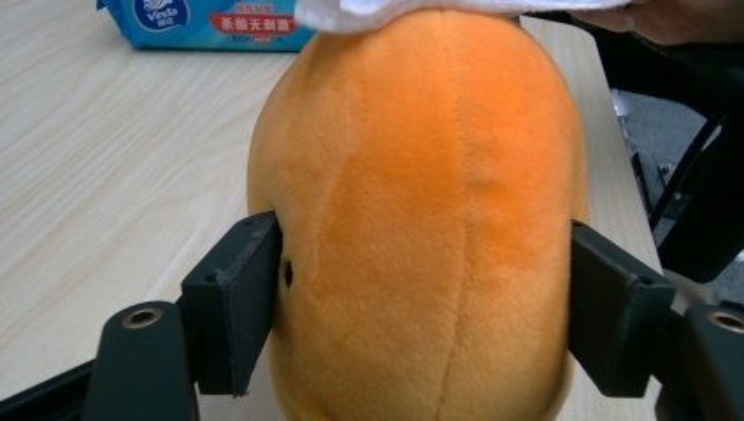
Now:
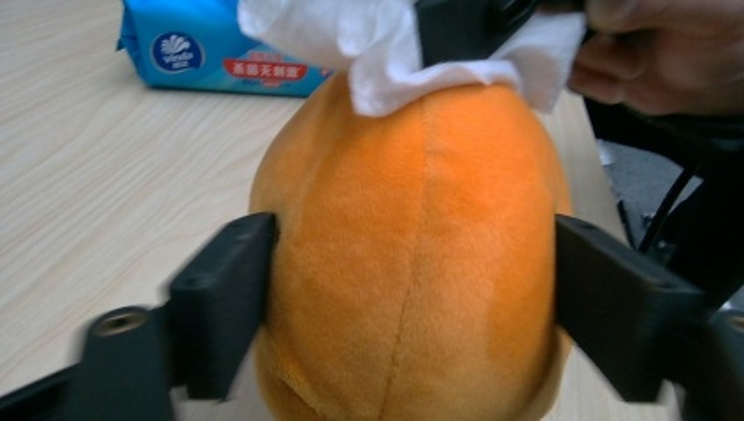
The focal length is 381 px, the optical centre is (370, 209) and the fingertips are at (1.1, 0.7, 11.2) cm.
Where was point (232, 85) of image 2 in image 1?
[221, 42]
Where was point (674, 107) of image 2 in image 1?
[688, 35]
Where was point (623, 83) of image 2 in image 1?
[633, 9]
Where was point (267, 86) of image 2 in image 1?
[258, 42]
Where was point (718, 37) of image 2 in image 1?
out of view
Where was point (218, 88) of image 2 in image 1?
[207, 46]
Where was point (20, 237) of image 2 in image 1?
[15, 206]
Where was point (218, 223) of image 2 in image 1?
[213, 185]
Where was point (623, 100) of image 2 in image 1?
[634, 29]
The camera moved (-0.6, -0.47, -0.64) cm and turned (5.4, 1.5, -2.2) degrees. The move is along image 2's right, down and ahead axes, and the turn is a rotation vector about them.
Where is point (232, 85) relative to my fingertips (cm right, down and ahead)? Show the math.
Match in image 1: (221, 42)
Lens distortion: small, but the shift is too small to rely on once the turn is undone
Estimated depth: about 29.0 cm
Right of the camera: about -10.5 cm
Down from the camera: about -9.6 cm
Offset = (right, down, depth) - fingertips = (-10.5, -9.6, 29.0) - (1.1, 0.7, 11.2) = (-11.6, -10.3, 17.8) cm
Would closing now pinch that exact spot? no
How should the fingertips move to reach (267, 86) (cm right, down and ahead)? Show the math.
Match in image 1: (258, 42)
Lens distortion: small
With the camera's turn undone = (258, 42) rotated by (-5.4, -1.5, 2.2) degrees = (257, 78)
Shift in x = 257 - 267 = -10 px
Pixels from centre = 257 - 370 = -113 px
Depth = (focal length * move right - pixels from centre * move ahead) / shift = (381 * (-0.6) - (-113) * (-0.64)) / (-10) = (-228.6 - 72.32) / (-10) = -300.92 / (-10) = 30.1 cm
Right of the camera = (x - centre x) * depth / focal length = (267 - 370) * 30.1 / 381 = -8.1 cm
Down from the camera = (y - centre y) * depth / focal length = (86 - 209) * 30.1 / 381 = -9.7 cm
Offset = (right, down, depth) - fingertips = (-8.1, -9.7, 30.1) - (1.1, 0.7, 11.2) = (-9.2, -10.4, 18.9) cm
Would closing now pinch that exact spot? no
